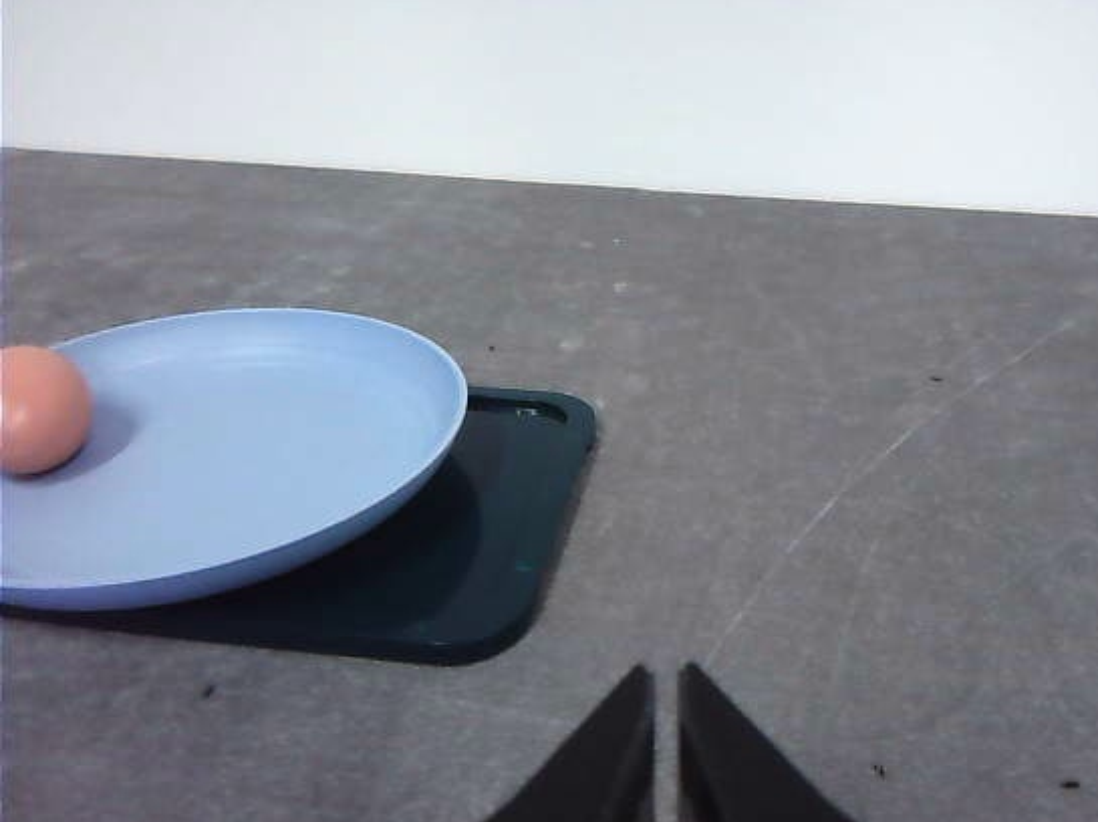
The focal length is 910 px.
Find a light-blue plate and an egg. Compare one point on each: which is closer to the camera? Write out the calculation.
Light-blue plate: at (262, 434), depth ~ 37.5 cm
Egg: at (47, 405), depth ~ 33.0 cm
Compare the depths: 33.0 < 37.5
Answer: egg
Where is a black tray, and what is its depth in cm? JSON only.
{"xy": [440, 587], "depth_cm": 30.8}
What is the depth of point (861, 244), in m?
0.625
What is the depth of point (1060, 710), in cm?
27.9
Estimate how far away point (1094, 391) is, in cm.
45.7
